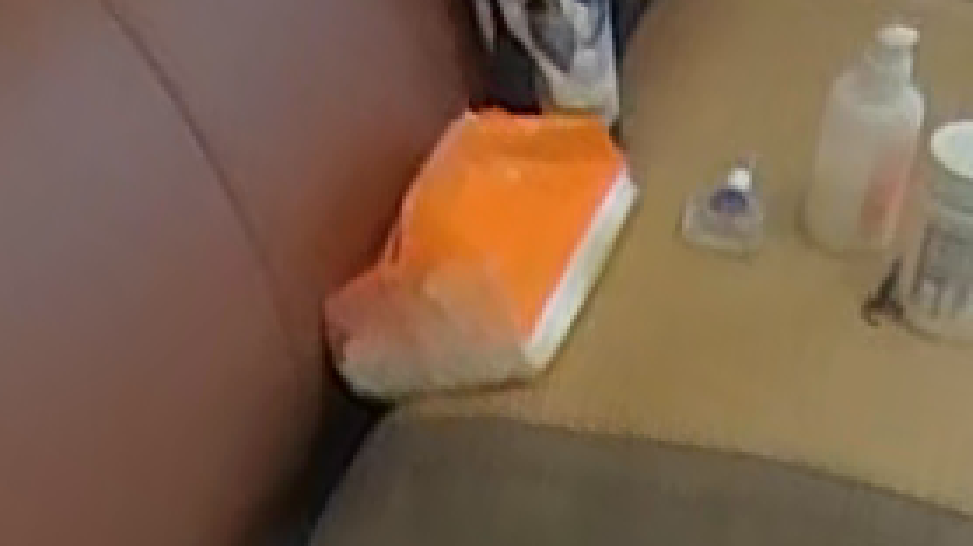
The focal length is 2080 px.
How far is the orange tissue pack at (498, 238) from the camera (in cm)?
93.6
